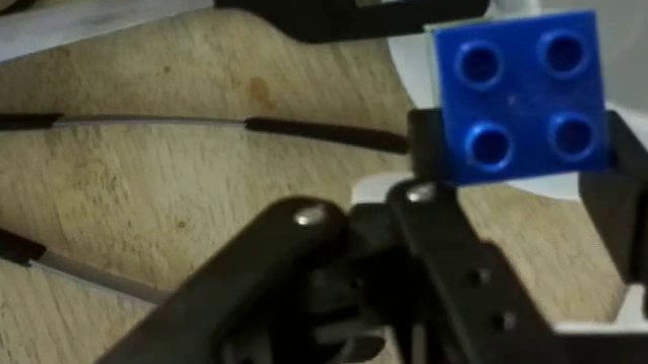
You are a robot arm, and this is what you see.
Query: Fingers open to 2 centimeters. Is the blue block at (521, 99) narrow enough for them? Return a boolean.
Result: false
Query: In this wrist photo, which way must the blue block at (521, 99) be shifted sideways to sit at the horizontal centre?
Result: left
